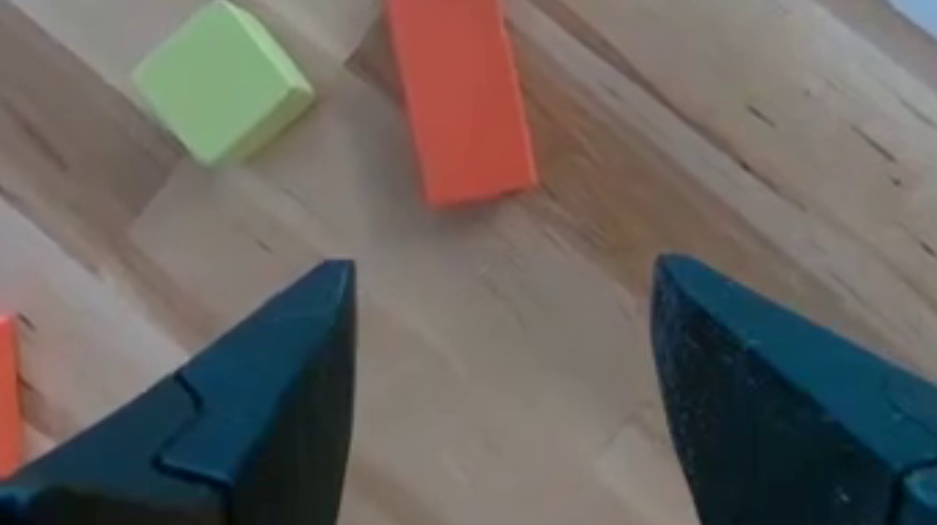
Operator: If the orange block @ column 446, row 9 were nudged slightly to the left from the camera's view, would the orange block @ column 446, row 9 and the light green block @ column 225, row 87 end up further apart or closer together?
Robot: Closer together.
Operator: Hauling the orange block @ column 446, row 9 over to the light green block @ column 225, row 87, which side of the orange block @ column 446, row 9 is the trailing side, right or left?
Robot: Right.
